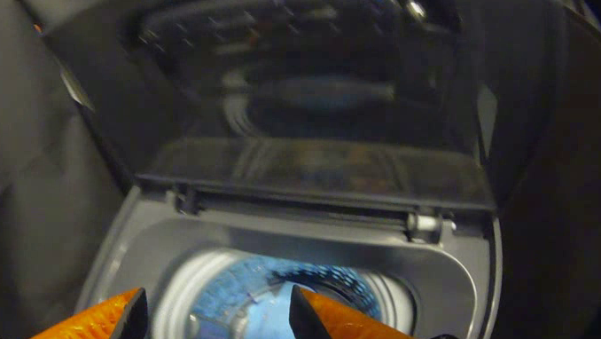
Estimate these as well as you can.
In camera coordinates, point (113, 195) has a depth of 24.7 inches.
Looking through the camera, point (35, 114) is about 16.2 inches away.
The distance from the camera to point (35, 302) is 16.4 inches.
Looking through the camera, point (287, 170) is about 10.2 inches away.
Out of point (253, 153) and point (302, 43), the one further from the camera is point (253, 153).
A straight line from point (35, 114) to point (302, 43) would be 23.9 inches long.
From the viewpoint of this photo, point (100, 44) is 6.0 inches away.
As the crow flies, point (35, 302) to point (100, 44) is 29.6 inches.
